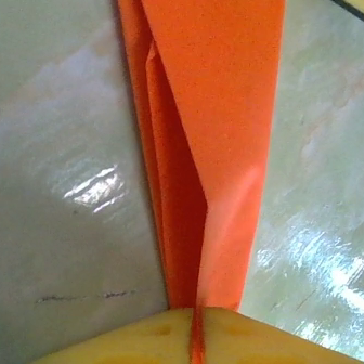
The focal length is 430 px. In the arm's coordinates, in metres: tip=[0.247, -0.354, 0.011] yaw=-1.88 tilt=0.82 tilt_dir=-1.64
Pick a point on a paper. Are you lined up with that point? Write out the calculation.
Paper: at (208, 71)
Where the gripper would land if lowered straight down: (196, 301)
Error right in the image ~ -0.001 m
Error up in the image ~ 0.051 m
Image right, in the arm's axes = (cos(yaw), sin(yaw)) = (cos(-1.88), sin(-1.88)) = (-0.304, -0.953)
Image up, in the arm's axes = (-sin(yaw), cos(yaw)) = (0.953, -0.304)
Move = error right * image right + error up * image up = -0.001 * (-0.304, -0.953) + 0.051 * (0.953, -0.304) = (0.049, -0.015) m
Goal = tip + move = (0.247, -0.354) + (0.049, -0.015) = (0.296, -0.369) m
Distance to move = sqrt(0.049**2 + (-0.015)**2) = 0.051 m
Lined up (within 0.02 m)? 0.051 >= 0.02, so no
